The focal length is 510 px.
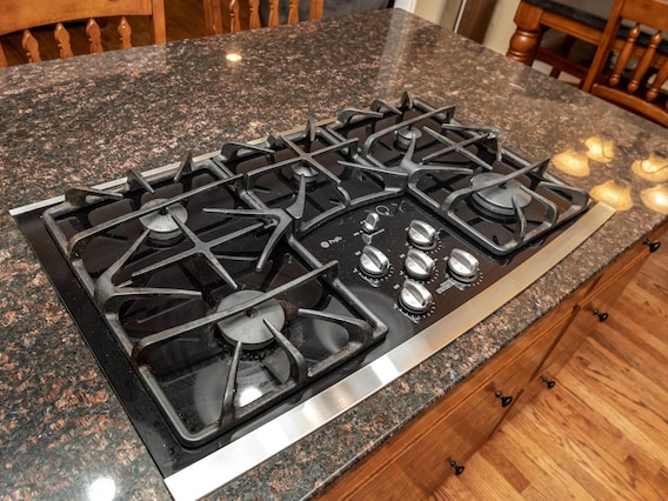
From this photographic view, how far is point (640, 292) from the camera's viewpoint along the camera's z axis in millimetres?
2094

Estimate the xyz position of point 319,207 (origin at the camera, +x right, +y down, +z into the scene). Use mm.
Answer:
(-23, -68, 807)

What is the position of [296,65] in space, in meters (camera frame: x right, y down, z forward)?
(-0.09, -0.44, 1.23)

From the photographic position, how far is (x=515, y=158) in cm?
98

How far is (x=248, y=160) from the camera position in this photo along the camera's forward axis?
2.91 ft

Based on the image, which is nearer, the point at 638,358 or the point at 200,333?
the point at 200,333

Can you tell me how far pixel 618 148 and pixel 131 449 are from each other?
1.11 meters

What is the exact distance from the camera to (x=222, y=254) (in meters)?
0.70

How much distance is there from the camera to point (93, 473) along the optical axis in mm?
494

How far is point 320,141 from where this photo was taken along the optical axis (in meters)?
0.96

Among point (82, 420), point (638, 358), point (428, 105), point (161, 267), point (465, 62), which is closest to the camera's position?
point (82, 420)

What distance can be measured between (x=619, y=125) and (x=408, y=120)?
550 millimetres

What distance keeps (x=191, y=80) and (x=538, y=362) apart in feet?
3.20

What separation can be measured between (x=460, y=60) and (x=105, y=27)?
9.87 feet

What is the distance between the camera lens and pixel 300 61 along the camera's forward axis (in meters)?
1.25

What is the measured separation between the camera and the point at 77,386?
0.55 m

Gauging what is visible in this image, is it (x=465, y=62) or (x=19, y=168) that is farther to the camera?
(x=465, y=62)

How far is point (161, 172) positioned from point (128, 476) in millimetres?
489

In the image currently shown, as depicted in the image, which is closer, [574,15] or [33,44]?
[33,44]

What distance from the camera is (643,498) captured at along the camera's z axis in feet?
4.79

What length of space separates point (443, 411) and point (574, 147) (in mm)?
668

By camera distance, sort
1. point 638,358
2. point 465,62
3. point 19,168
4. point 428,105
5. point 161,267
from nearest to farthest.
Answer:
point 161,267
point 19,168
point 428,105
point 465,62
point 638,358

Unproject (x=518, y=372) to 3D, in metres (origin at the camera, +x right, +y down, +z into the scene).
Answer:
(0.37, 0.24, 1.03)
